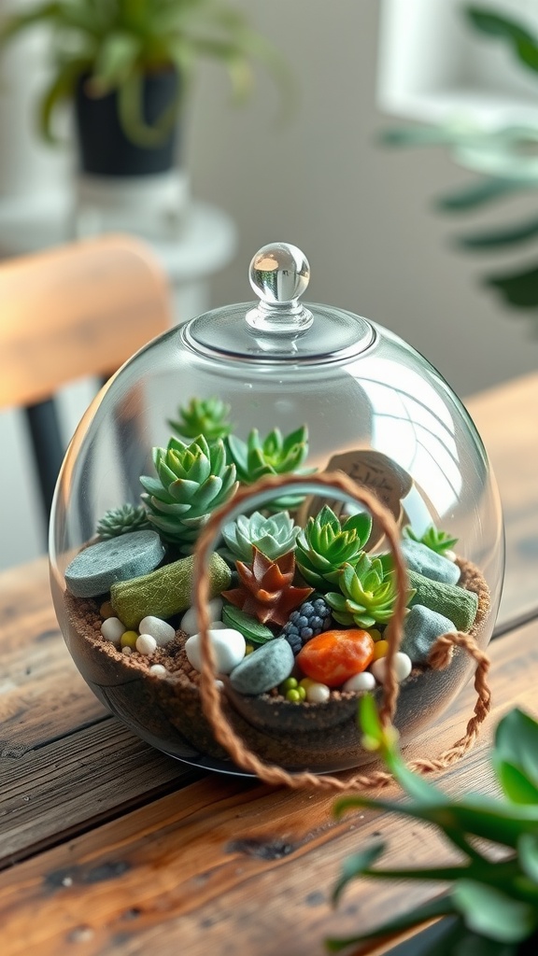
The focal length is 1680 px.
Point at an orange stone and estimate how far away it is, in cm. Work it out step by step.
Location: (336, 655)
Edges: (299, 667), (375, 644)
Apparent size = √((375 - 299)² + (667 - 644)²) = 79 px
Physical size ≈ 3.7 cm
Depth = focal length × physical size / apparent size = 1680 × 3.7 / 79 = 78.7 cm
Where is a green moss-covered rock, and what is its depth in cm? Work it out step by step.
Location: (164, 590)
Edges: (113, 607), (229, 568)
Apparent size = √((229 - 113)² + (607 - 568)²) = 122 px
Physical size ≈ 5.9 cm
Depth = focal length × physical size / apparent size = 1680 × 5.9 / 122 = 81.2 cm
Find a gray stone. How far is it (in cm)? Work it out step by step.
Location: (113, 562)
Edges: (66, 583), (161, 541)
Apparent size = √((161 - 66)² + (583 - 541)²) = 104 px
Physical size ≈ 5.1 cm
Depth = focal length × physical size / apparent size = 1680 × 5.1 / 104 = 82.4 cm
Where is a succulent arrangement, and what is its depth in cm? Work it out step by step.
Location: (263, 575)
Edges: (100, 521), (470, 627)
Apparent size = √((470 - 100)² + (627 - 521)²) = 385 px
Physical size ≈ 18.6 cm
Depth = focal length × physical size / apparent size = 1680 × 18.6 / 385 = 81.2 cm
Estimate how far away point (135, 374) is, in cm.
86.0
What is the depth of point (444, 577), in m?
0.83
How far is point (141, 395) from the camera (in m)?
0.86
